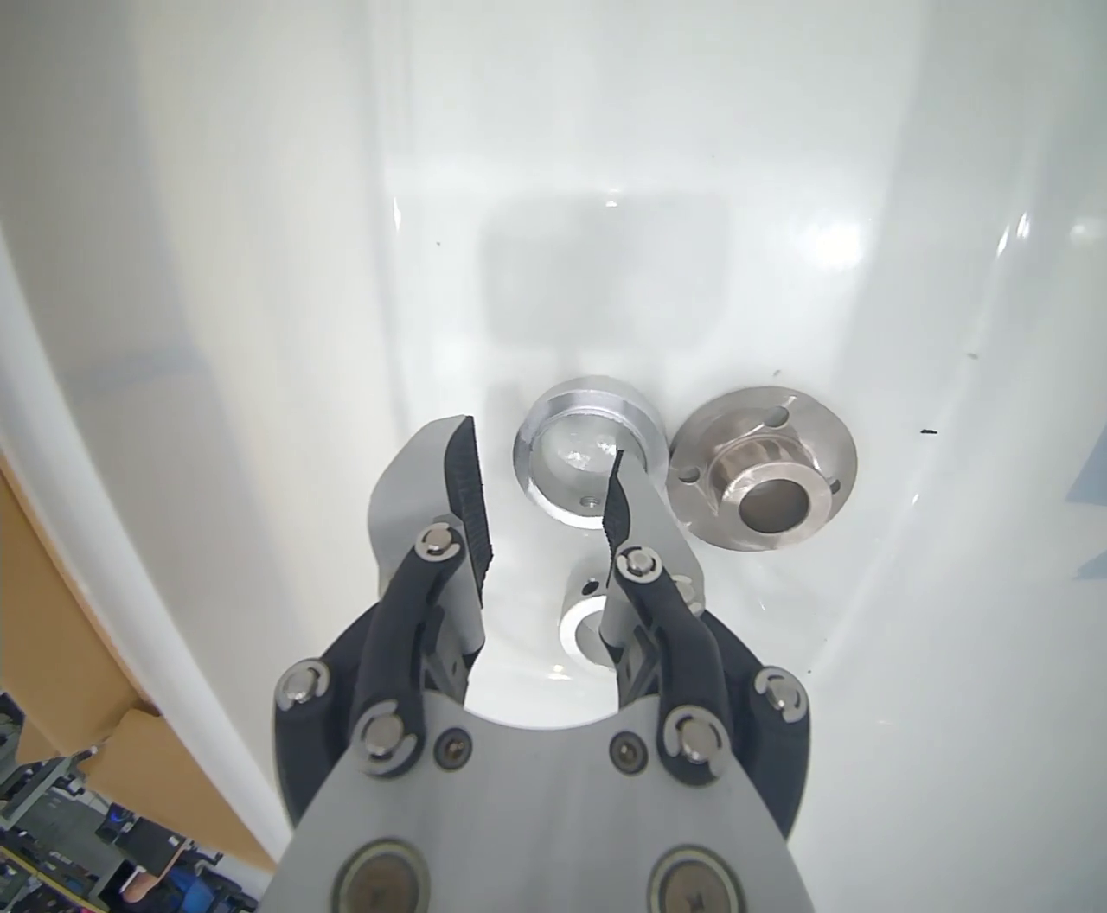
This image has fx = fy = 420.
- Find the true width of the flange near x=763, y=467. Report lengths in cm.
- Roughly 5.6 cm.
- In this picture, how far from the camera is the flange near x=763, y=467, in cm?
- Roughly 11.3 cm.
